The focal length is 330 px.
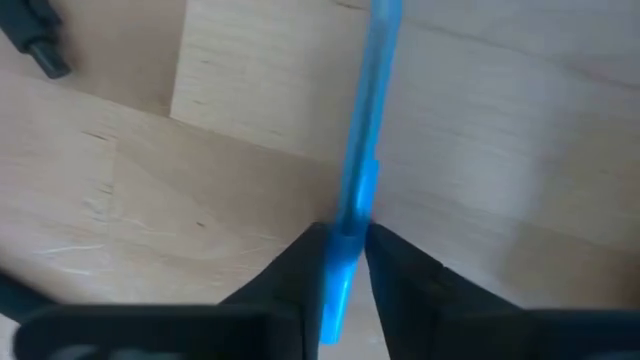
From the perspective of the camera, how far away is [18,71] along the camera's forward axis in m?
0.097

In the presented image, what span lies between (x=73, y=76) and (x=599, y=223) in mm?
169

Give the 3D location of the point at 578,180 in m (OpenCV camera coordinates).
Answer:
(0.080, 0.001, 0.099)

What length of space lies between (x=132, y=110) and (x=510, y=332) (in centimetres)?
10.7

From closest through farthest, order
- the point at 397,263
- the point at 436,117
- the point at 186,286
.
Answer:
the point at 397,263 → the point at 436,117 → the point at 186,286

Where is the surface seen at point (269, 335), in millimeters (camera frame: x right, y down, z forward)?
(-6, 17, 36)

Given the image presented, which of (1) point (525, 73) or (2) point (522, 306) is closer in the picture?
(1) point (525, 73)

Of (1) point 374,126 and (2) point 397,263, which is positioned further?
(1) point 374,126

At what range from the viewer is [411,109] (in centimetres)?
9.6

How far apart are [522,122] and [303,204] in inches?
2.77

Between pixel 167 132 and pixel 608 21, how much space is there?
129mm

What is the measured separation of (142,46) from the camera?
9.4 cm

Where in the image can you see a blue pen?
(361, 171)

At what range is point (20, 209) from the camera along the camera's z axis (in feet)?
0.360

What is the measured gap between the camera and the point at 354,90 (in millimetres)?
95

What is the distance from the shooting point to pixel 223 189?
10.5 cm

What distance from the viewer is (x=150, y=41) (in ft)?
0.306

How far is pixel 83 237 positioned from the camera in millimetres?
112
